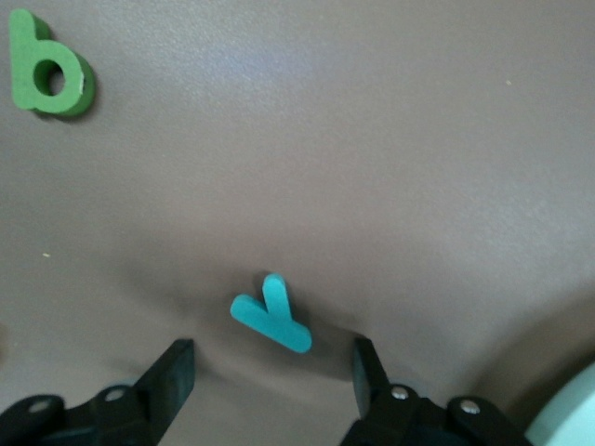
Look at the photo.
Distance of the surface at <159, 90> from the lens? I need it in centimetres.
13.2 cm.
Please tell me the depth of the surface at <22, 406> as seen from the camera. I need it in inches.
About 4.2 in.
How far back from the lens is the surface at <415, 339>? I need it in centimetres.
It's roughly 15.0 cm from the lens.
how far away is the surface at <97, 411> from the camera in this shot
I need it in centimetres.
Maybe 10.6 cm.
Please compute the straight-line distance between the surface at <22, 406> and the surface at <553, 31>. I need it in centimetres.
roughly 22.0 cm
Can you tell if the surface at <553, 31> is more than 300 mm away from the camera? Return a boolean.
False
